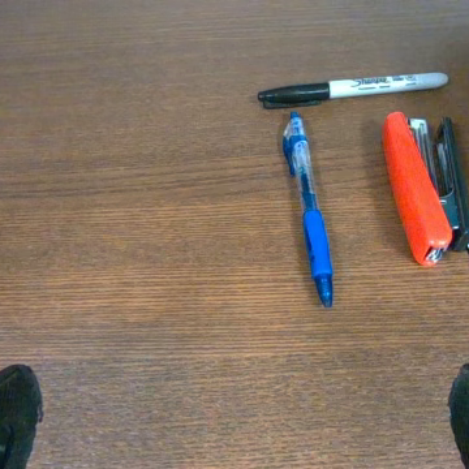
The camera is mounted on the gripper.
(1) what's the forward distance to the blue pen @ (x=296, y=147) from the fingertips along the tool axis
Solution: Approx. 19.8 centimeters.
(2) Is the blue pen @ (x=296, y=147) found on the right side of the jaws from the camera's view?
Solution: yes
